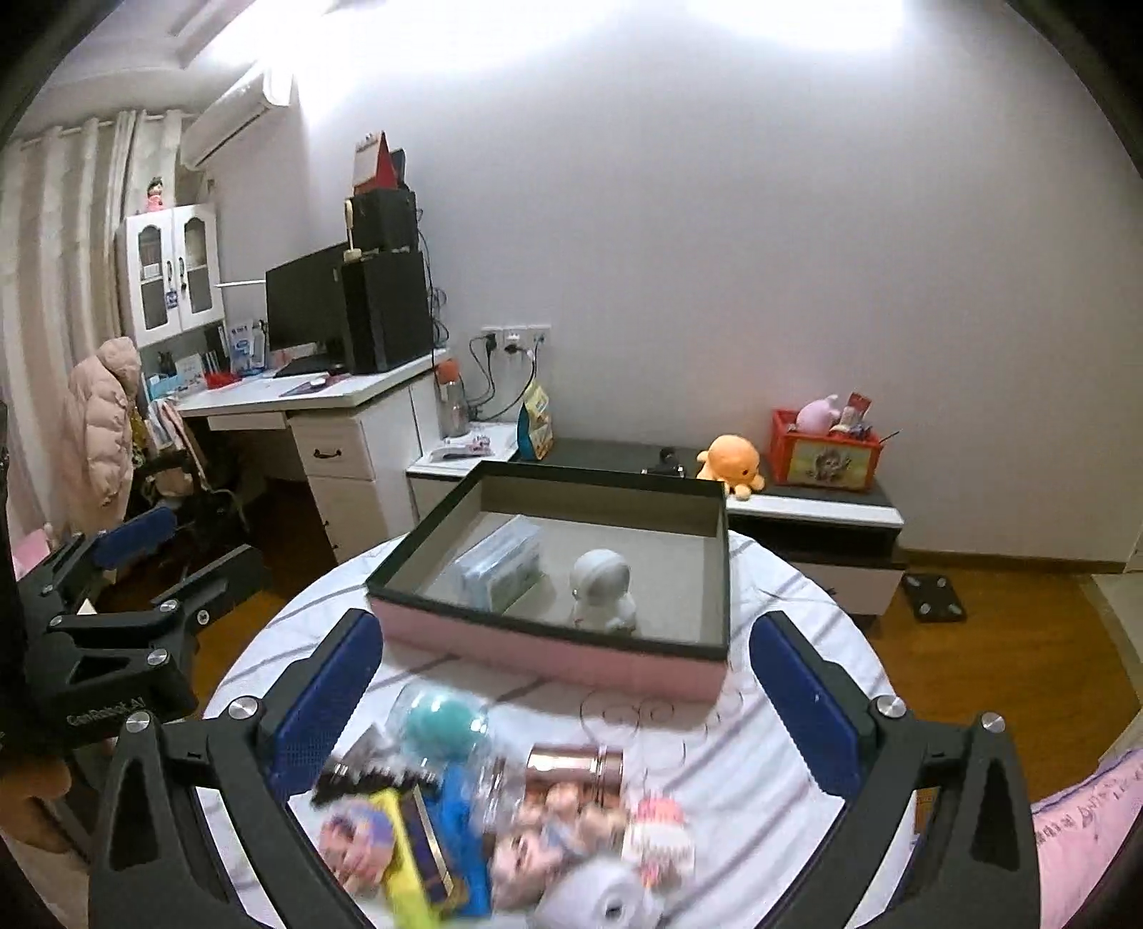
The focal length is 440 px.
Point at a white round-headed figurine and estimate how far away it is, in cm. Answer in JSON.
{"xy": [601, 575], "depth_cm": 30.6}
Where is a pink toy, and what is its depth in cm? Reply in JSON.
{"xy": [819, 417], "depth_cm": 107.0}
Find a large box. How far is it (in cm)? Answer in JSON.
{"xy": [664, 524], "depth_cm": 45.9}
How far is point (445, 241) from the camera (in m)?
1.270
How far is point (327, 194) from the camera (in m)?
1.268
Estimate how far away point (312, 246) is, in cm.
139.1
